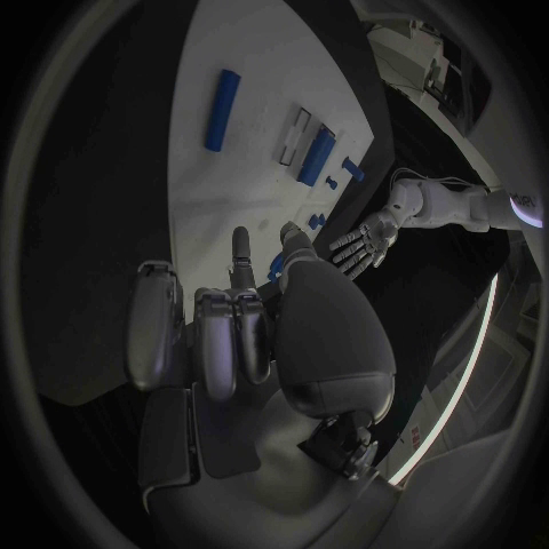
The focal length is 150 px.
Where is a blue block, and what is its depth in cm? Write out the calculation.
Pixel: (319, 151)
Endpoints: (304, 182), (329, 132)
Apparent size = sqrt((329 - 304)^2 + (182 - 132)^2) = 56 px
True size ≈ 6.0 cm
Depth = focal length * true size / apparent size = 150 * 6.0 / 56 = 16.1 cm
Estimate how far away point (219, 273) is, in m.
0.219
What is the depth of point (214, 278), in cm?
21.7
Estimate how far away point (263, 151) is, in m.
0.146
